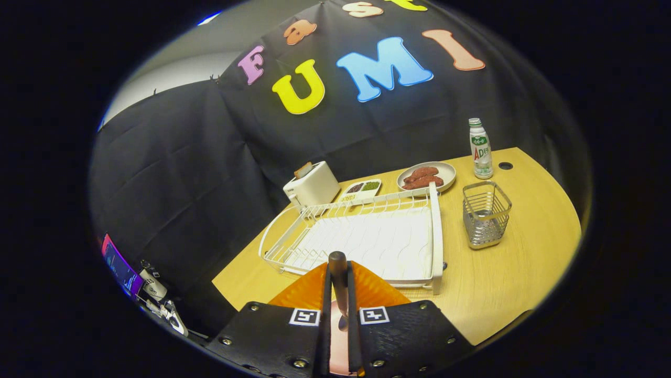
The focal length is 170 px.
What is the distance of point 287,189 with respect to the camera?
23.69 inches

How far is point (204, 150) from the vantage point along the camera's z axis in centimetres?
78.2

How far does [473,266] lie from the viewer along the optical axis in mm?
183

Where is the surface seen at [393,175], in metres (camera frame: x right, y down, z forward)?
(0.222, -0.099, 0.685)

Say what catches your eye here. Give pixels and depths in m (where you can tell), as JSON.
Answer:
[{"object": "spoon", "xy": [338, 283], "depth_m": 0.118}, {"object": "table", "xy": [503, 283]}]

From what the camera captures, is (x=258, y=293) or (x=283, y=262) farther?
(x=283, y=262)

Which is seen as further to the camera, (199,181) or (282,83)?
(199,181)

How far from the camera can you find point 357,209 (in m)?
0.54

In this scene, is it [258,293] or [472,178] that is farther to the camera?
[472,178]

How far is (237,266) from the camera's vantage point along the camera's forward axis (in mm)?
492

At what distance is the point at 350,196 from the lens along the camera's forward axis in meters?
0.63

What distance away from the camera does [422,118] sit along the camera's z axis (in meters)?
0.55

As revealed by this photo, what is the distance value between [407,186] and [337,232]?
26.5cm

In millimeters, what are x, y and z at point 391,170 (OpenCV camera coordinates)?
(230, -130, 730)

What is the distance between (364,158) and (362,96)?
1.044 feet

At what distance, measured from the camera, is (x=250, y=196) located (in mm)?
1010

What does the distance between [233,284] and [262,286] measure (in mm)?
154

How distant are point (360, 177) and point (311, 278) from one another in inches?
28.83
